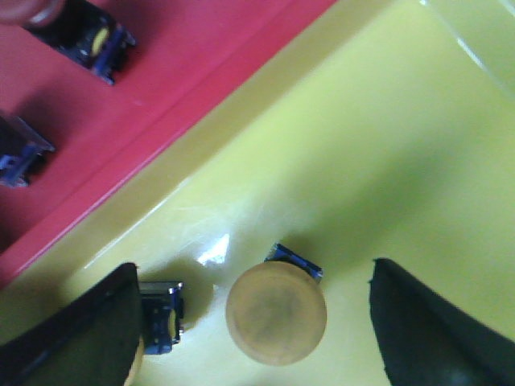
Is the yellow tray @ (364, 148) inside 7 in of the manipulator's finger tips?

yes

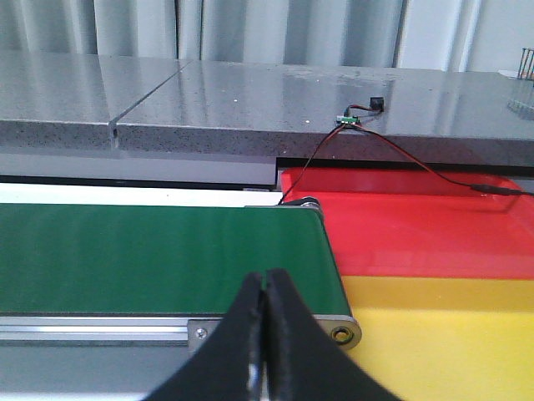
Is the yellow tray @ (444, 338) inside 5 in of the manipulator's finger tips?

no

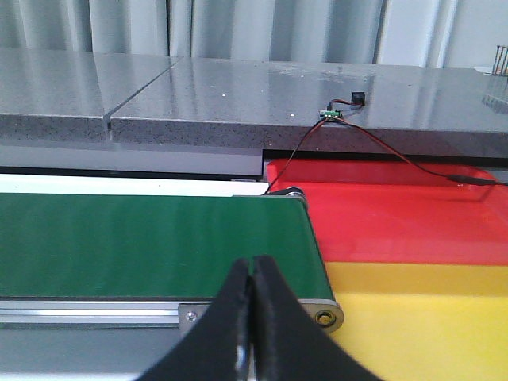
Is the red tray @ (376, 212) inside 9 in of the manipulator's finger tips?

no

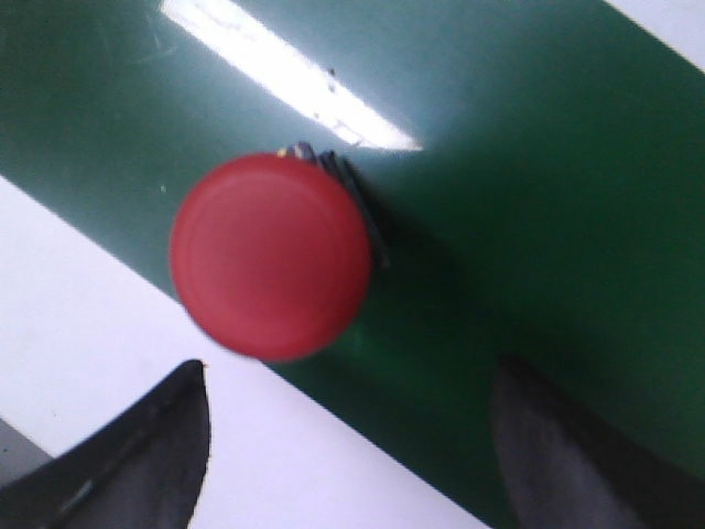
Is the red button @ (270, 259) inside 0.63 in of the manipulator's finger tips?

no

